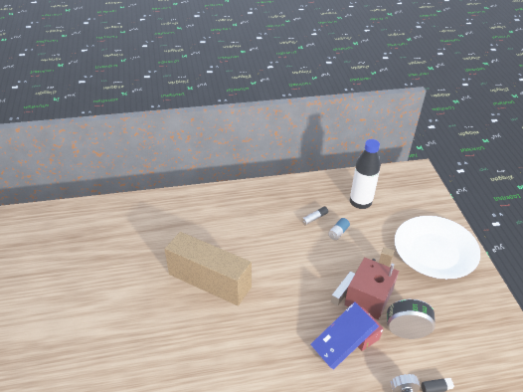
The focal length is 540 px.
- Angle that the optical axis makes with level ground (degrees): 43
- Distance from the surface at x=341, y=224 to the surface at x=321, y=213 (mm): 60
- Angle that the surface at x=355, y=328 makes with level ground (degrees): 30
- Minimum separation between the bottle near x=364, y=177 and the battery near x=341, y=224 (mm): 69
